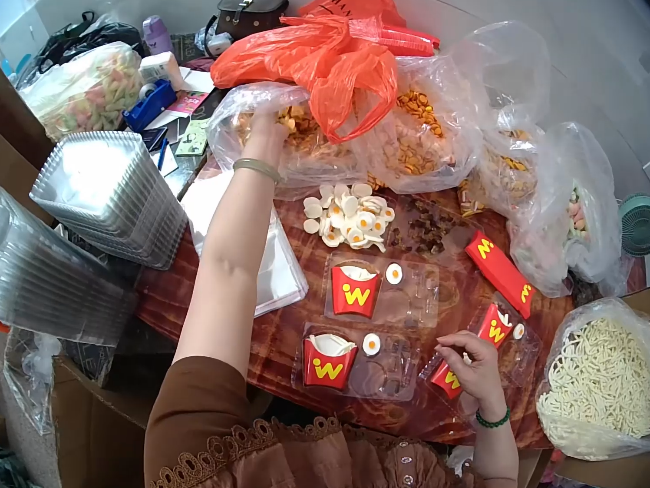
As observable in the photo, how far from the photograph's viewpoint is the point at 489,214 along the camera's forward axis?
20.07 inches

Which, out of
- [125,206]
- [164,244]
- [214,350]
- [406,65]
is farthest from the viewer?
[164,244]

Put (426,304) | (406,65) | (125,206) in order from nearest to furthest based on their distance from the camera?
(125,206) < (406,65) < (426,304)

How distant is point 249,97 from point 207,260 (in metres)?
0.25

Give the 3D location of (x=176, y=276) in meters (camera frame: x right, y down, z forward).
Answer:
(-0.273, 0.057, 0.433)

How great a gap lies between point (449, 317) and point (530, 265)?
0.723ft

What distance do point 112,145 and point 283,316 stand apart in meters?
0.37

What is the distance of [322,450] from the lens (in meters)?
0.19

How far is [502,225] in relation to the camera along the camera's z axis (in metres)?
0.51

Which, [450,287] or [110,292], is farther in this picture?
[450,287]

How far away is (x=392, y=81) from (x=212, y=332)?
38.6 centimetres

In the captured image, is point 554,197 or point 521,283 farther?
point 521,283

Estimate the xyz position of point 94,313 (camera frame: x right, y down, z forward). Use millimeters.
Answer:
(-343, 100, 274)

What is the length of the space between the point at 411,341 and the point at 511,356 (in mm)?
251

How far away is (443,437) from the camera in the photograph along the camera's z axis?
0.36 m

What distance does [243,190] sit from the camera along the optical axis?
0.32m

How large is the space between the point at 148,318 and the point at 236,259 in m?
0.28

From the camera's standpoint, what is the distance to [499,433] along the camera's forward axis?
10.13 inches

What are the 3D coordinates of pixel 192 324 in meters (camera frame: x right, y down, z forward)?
(-0.130, 0.078, 0.230)

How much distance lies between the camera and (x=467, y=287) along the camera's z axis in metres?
0.46

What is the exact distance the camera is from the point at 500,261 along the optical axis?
44.5 centimetres

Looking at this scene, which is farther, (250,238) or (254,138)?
(254,138)

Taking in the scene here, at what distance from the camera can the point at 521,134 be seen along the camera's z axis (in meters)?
0.46
